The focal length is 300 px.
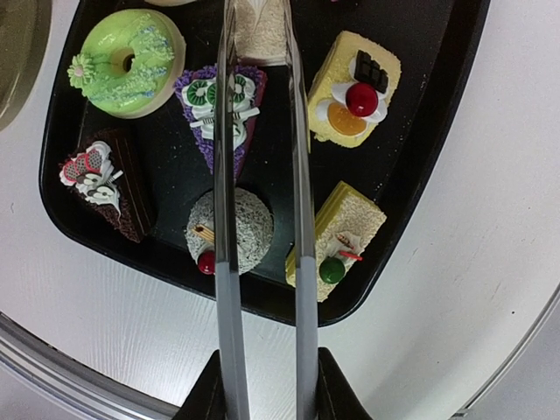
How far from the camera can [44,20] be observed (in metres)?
0.15

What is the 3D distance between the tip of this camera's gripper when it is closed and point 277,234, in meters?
0.11

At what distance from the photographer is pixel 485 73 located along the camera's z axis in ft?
0.52

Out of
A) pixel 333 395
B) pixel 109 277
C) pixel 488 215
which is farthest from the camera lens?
pixel 109 277

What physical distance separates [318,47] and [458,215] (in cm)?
15.0

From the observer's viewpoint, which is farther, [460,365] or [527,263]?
[460,365]

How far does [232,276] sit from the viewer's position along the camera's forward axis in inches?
3.35

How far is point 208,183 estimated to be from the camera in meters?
0.19

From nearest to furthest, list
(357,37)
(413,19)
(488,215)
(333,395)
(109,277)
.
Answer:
(333,395)
(357,37)
(413,19)
(488,215)
(109,277)

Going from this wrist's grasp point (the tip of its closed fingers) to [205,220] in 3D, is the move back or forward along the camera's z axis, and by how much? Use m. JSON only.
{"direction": "forward", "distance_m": 0.073}

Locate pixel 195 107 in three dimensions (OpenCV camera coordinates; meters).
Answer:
(-0.040, -0.052, 0.142)

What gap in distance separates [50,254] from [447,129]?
1.040 ft

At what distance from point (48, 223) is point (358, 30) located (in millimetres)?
275

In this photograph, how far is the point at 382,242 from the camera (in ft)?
0.58

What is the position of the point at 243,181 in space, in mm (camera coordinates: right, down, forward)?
(-19, -18, 188)

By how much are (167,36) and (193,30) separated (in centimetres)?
2.9

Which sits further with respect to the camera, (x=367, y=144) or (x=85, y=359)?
(x=85, y=359)

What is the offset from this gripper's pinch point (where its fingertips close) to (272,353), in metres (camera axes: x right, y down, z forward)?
(-0.001, 0.068, 0.139)

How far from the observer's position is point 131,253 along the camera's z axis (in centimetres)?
18.7

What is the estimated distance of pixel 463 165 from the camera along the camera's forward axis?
179 mm

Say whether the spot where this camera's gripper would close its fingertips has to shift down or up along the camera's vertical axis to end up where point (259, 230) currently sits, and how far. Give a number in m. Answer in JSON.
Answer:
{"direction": "up", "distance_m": 0.041}

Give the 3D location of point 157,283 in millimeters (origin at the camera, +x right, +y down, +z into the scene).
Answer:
(-89, 56, 215)

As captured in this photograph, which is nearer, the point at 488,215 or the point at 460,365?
the point at 488,215

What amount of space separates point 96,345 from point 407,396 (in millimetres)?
321

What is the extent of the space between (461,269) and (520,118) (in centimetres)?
12.6

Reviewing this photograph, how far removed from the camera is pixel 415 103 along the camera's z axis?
16.8cm

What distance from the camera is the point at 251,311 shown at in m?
0.19
